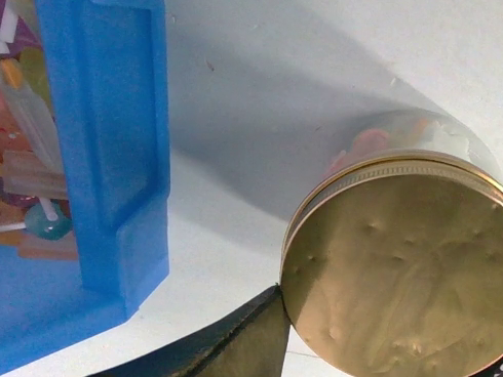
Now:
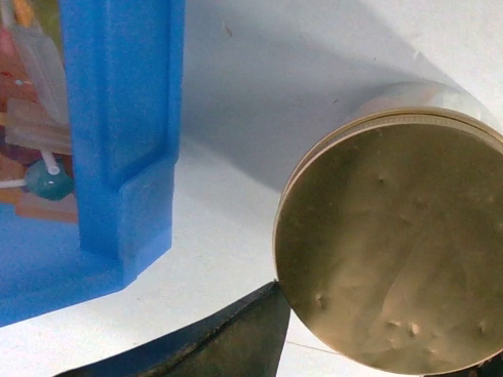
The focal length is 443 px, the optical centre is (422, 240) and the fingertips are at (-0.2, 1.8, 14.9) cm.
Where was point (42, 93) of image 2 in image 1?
[35, 145]
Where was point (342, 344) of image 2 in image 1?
[352, 367]
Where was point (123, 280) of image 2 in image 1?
[126, 313]
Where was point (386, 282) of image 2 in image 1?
[387, 311]
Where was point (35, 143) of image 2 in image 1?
[32, 191]
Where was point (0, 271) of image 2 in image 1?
[10, 312]
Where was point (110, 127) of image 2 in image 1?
[102, 175]
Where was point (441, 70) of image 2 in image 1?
[420, 93]
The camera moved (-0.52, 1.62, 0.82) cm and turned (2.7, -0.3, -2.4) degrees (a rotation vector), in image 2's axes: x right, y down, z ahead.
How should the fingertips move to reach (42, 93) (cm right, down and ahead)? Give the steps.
Match in image 1: (35, 145)
Lens distortion: small
Without the rotation = (35, 145) rotated by (-2.7, 0.3, 2.4) degrees = (47, 151)
Disparity in y = 151 − 93 = 58 px
Pixels from centre = 151 − 240 = -89 px
Depth = (focal length × move down − pixels from centre × move ahead) / disparity = (443 × 1.62 − (-89) × 0.82) / 58 = (717.66 − (-72.98)) / 58 = 790.64 / 58 = 13.6 cm
Right of the camera ≈ -11.8 cm
Down from the camera ≈ -4.6 cm
From the fingertips = (right, down, depth) − fingertips = (-11.8, -4.6, 13.6) − (-0.2, 1.8, 14.9) = (-11.6, -6.4, -1.3) cm
Would closing now pinch that exact spot? no
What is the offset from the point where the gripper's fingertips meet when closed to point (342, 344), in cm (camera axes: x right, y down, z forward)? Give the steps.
Match in image 1: (352, 367)
Lens distortion: small
Without the rotation = (352, 367) rotated by (-2.7, 0.3, 2.4) degrees = (348, 387)
Disparity in y = 387 − 344 = 43 px
Pixels from centre = 387 − 240 = 147 px
Depth = (focal length × move down − pixels from centre × move ahead) / disparity = (443 × 1.62 − 147 × 0.82) / 43 = (717.66 − 120.54) / 43 = 597.12 / 43 = 13.9 cm
Right of the camera = (x − centre x) × depth / focal length = (342 − 422) × 13.9 / 443 = -2.5 cm
Down from the camera = (y − centre y) × depth / focal length = (344 − 240) × 13.9 / 443 = 3.3 cm
From the fingertips = (right, down, depth) − fingertips = (-2.5, 3.3, 13.9) − (-0.2, 1.8, 14.9) = (-2.3, 1.5, -1.0) cm
Would closing now pinch that exact spot? maybe
